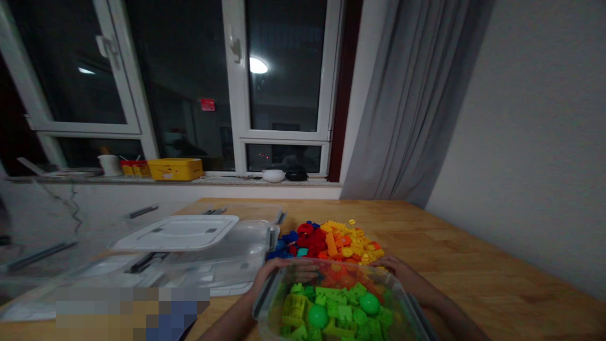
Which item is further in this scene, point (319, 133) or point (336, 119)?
point (319, 133)

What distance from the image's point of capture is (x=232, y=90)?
0.85m

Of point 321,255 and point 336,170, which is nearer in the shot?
point 321,255

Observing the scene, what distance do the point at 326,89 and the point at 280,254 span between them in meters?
1.09

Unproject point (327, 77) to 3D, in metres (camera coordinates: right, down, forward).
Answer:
(0.117, -0.728, 0.887)

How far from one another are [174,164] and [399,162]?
1.25m

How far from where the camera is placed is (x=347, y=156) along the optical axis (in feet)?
2.93

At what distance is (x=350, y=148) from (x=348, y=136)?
9.2cm

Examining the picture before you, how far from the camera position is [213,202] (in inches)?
30.99

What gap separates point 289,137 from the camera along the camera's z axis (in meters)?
1.00

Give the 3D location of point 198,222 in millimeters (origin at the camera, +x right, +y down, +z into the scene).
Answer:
(-322, 201, 449)

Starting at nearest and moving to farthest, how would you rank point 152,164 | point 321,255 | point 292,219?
point 321,255
point 292,219
point 152,164

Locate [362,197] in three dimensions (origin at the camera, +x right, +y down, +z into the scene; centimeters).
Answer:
(35.7, 23.0, 99.3)

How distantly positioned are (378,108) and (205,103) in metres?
0.98

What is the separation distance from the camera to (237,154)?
982mm

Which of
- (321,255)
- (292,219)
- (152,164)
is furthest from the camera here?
(152,164)

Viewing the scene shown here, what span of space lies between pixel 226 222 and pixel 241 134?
72.6cm

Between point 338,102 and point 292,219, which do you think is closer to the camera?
point 292,219

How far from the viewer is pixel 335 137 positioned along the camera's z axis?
0.88 metres

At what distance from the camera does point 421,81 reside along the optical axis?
0.72m

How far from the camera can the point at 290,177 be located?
0.93 metres

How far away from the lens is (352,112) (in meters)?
0.82

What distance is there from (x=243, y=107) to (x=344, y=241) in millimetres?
1019
